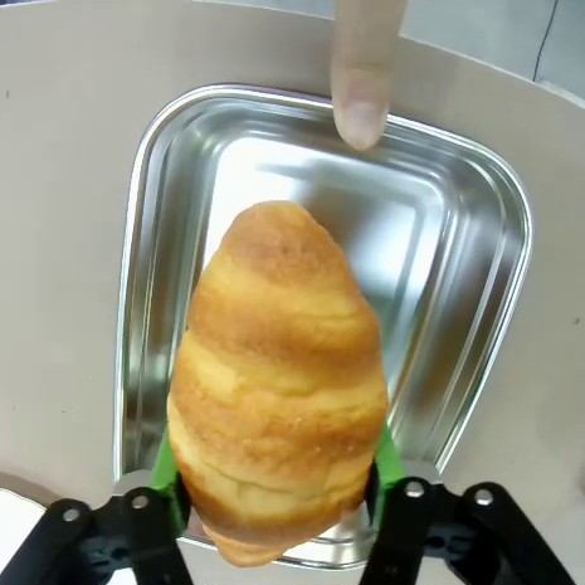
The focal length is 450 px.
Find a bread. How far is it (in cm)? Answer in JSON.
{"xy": [274, 379], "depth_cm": 9.6}
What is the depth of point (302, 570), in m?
0.265
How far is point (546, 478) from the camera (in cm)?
21.4
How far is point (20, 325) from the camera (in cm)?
22.7
